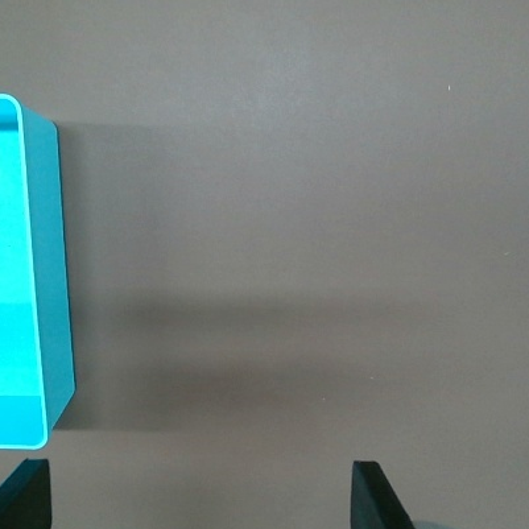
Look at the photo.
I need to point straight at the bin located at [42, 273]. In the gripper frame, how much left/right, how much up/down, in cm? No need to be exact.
left: 17 cm, then up: 4 cm
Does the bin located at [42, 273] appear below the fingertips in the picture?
no
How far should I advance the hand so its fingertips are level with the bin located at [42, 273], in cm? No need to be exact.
32 cm
